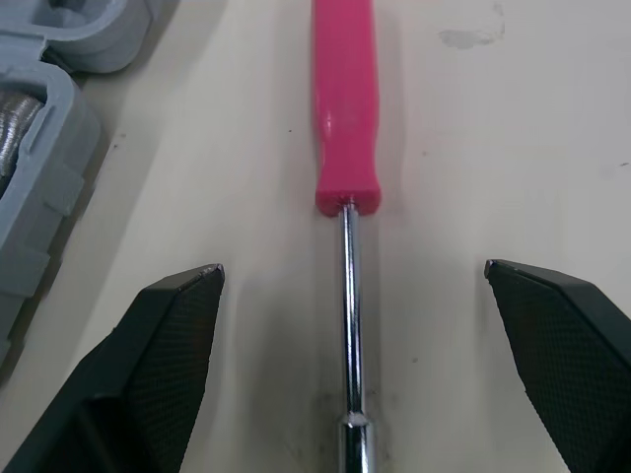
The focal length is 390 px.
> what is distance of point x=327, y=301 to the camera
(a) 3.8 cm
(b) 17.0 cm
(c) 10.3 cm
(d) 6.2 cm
c
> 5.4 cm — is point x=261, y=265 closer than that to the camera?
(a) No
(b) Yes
a
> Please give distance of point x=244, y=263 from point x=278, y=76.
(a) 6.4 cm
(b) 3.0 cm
a
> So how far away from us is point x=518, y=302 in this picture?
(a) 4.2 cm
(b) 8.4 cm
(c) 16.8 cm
b
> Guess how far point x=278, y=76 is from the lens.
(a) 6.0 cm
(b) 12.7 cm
b
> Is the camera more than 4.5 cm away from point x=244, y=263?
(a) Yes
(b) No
a
